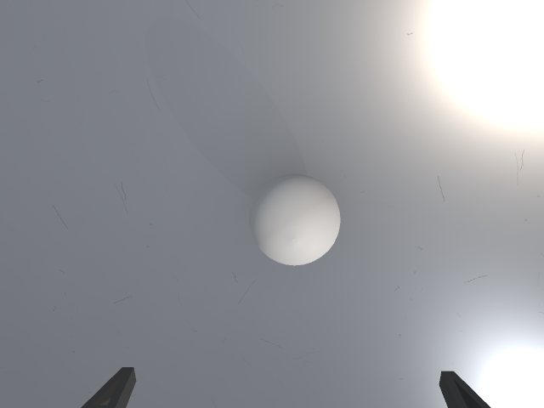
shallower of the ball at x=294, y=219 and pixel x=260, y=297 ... ball at x=294, y=219
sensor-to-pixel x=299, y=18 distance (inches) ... 7.0
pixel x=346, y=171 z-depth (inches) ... 8.0
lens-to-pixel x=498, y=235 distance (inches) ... 8.4
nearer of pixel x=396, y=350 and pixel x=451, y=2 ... pixel x=451, y=2
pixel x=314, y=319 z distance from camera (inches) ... 9.3
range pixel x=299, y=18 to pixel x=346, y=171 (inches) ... 2.7
